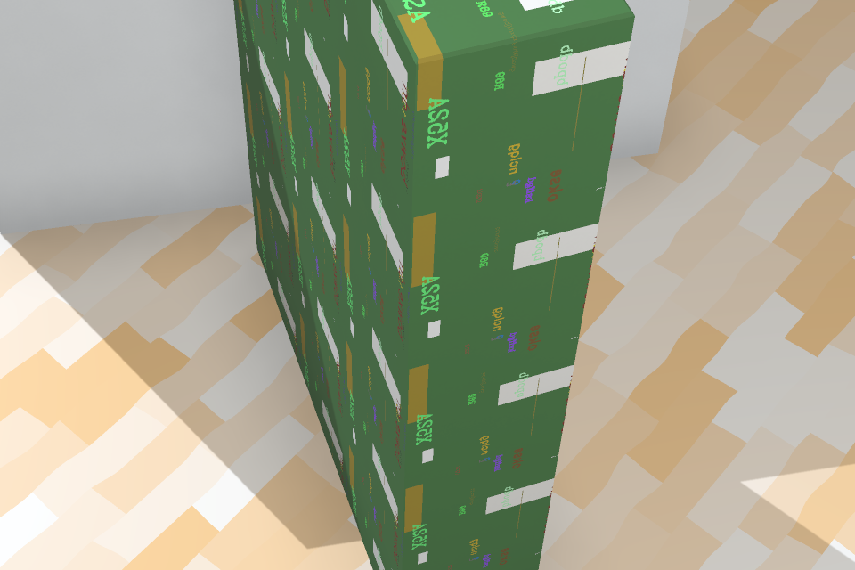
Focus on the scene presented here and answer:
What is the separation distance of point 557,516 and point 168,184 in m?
0.224

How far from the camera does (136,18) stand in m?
0.594

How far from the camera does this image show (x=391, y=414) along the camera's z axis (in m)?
0.463

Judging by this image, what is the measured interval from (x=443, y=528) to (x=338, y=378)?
0.072 metres

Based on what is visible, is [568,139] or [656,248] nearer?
[568,139]

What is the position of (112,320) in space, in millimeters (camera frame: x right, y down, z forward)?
(-133, 15, 647)

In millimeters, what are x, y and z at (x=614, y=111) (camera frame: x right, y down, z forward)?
(45, -41, 368)

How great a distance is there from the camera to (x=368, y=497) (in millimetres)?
545

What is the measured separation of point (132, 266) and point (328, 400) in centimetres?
13.5

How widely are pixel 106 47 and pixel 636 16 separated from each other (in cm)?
21.8

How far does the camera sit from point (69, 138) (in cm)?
63.7

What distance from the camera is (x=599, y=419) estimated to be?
0.622 meters

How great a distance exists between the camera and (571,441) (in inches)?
24.24

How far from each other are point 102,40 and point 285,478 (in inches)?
7.30

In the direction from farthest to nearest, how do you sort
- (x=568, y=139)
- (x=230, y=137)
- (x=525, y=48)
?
(x=230, y=137) > (x=568, y=139) > (x=525, y=48)

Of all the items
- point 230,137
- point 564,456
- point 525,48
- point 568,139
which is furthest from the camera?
point 230,137

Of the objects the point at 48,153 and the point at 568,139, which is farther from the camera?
the point at 48,153

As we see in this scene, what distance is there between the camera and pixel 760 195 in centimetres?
70.1

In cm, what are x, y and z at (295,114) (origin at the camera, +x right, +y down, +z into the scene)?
(-4.3, -5.5, 49.5)

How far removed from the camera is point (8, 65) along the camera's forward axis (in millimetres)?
601

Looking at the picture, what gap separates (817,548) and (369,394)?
20.5cm

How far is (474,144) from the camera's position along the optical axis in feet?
1.180
